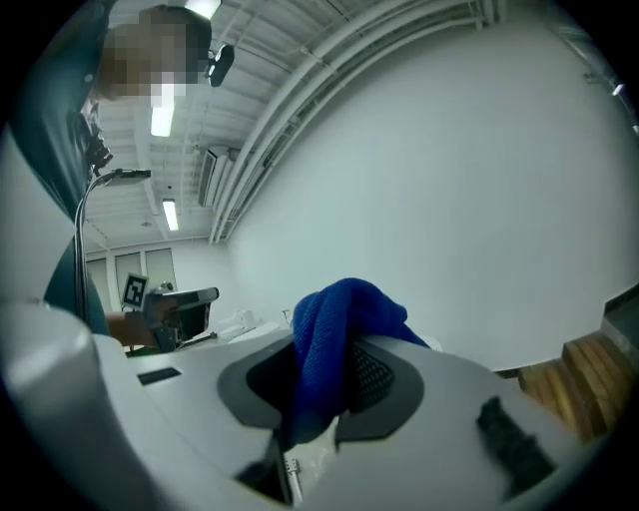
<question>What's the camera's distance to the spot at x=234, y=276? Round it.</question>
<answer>3.7 metres.</answer>
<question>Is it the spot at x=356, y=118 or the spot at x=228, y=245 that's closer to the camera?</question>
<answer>The spot at x=356, y=118.</answer>
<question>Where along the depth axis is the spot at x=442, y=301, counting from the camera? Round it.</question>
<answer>0.8 metres.</answer>
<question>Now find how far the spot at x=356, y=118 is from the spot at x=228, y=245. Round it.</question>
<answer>4.0 metres.</answer>
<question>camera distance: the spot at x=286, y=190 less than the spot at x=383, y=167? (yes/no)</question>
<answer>No.</answer>
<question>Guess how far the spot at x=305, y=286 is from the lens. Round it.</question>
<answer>1.7 metres.</answer>
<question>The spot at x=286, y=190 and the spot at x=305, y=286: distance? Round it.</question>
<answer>1.2 metres.</answer>
